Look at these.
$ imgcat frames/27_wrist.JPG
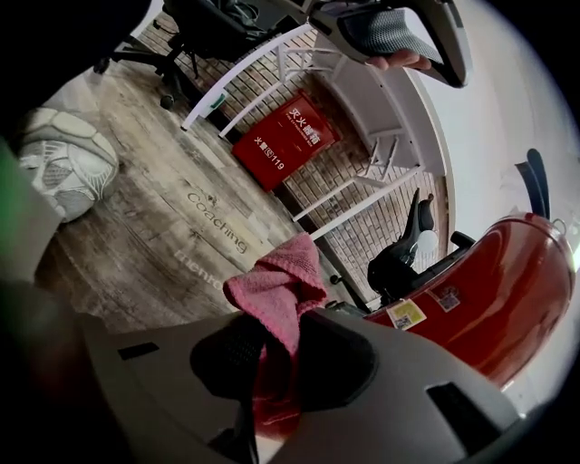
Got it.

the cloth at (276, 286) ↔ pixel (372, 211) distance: 118.6 cm
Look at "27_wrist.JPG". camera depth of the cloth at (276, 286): 8.7 cm
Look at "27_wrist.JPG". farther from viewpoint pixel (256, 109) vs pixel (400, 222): pixel (400, 222)
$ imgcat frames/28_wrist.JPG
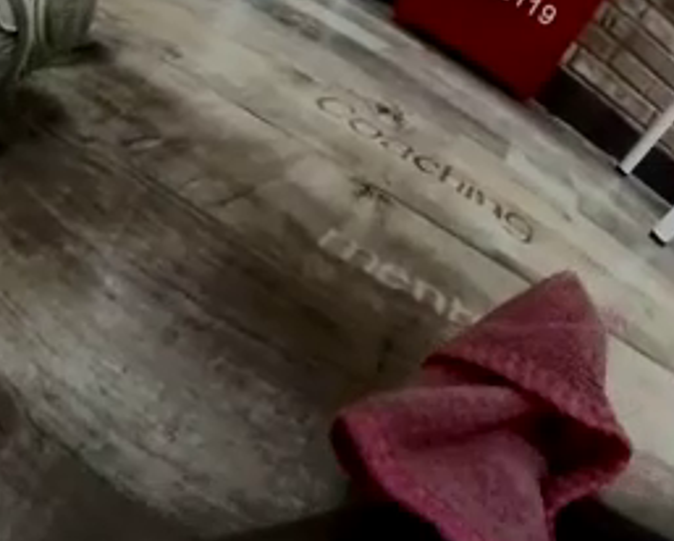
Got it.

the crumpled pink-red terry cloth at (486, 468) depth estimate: 8.1 cm
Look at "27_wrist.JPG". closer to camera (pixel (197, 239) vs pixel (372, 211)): pixel (197, 239)
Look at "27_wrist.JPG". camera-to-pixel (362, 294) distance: 152.7 cm
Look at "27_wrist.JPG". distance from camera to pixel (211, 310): 19.1 cm
